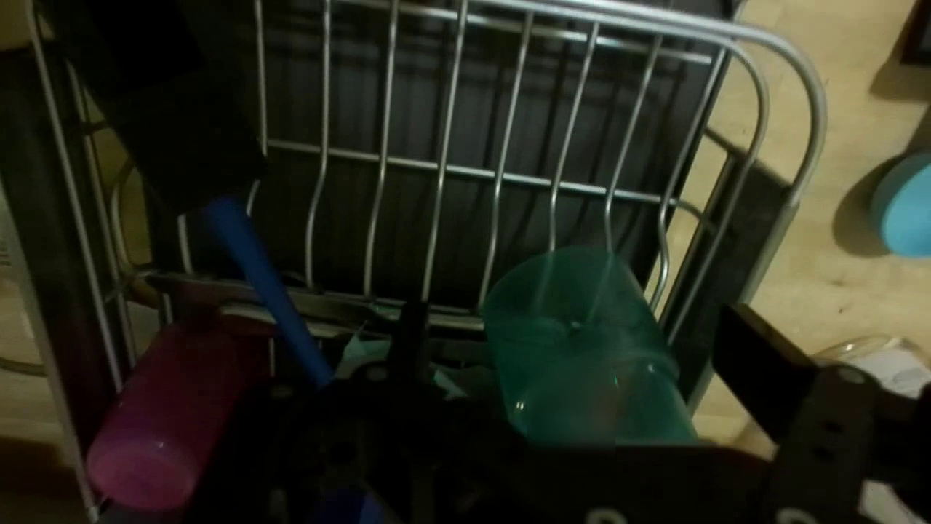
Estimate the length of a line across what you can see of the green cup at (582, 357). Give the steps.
Real size ≈ 8.0 cm
Opposite edges: (497, 382), (662, 335)
Size in the image = √((662 − 497)² + (382 − 335)²) = 172 px
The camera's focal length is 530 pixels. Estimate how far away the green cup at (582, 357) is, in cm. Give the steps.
Distance from the camera = focal length × real size / size in the image = 530 × 8.0 / 172 = 24.7 cm
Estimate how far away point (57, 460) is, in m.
0.47
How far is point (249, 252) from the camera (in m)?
0.24
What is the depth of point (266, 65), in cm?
27.1
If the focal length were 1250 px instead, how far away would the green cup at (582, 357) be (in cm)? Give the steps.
Distance from the camera = focal length × real size / size in the image = 1250 × 8.0 / 172 = 58.1 cm
